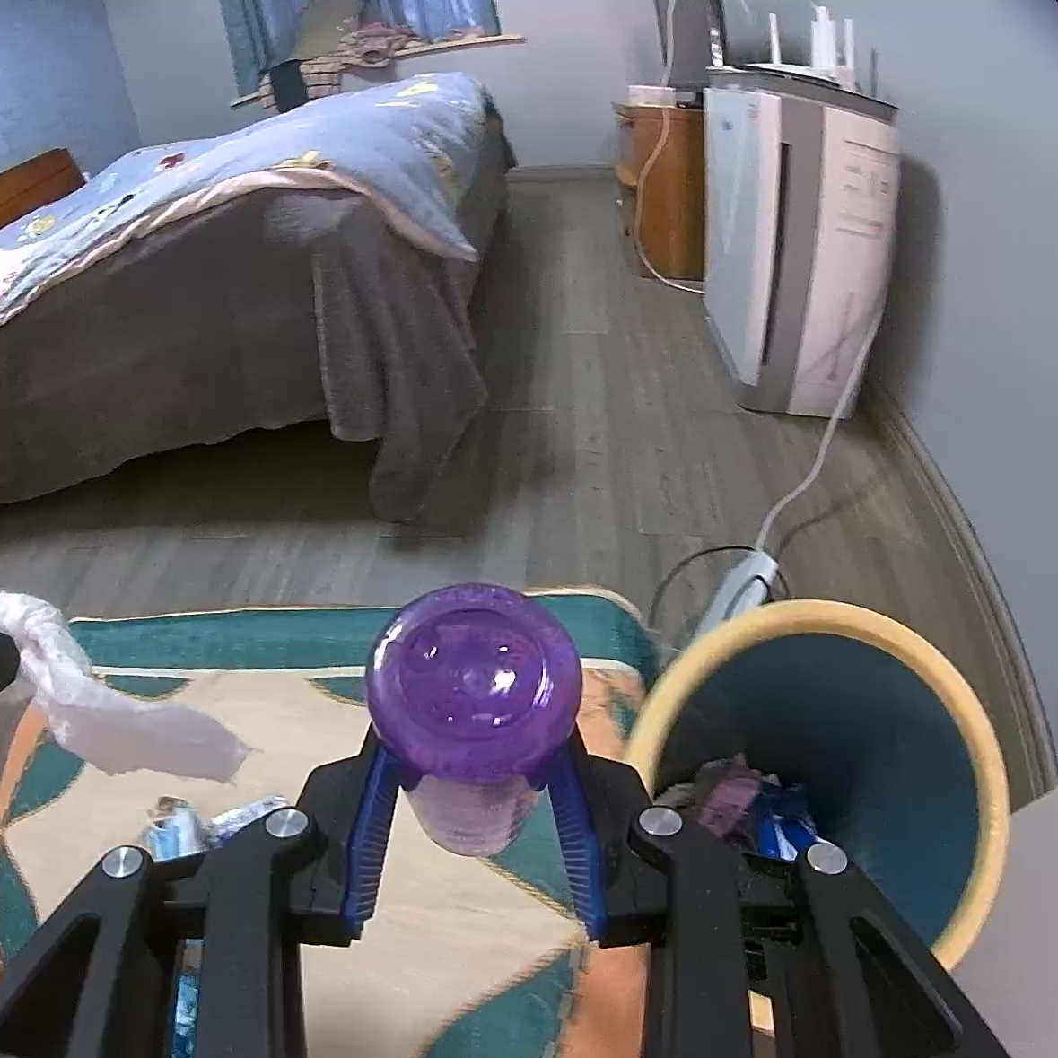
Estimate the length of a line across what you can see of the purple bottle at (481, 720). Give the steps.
Actual span ≈ 2.9 cm
Endpoints: (368, 663), (549, 755)
Span in pixels = √((549 − 368)² + (755 − 663)²) = 203 px
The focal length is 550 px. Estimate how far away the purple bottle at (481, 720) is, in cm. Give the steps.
Depth = focal length × actual span ÷ span in pixels = 550 × 2.9 ÷ 203 = 7.9 cm
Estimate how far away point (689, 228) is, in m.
1.133
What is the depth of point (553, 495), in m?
0.790
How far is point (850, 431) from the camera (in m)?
0.802
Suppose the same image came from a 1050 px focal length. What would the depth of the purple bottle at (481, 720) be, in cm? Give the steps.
Depth = focal length × actual span ÷ span in pixels = 1050 × 2.9 ÷ 203 = 15.0 cm
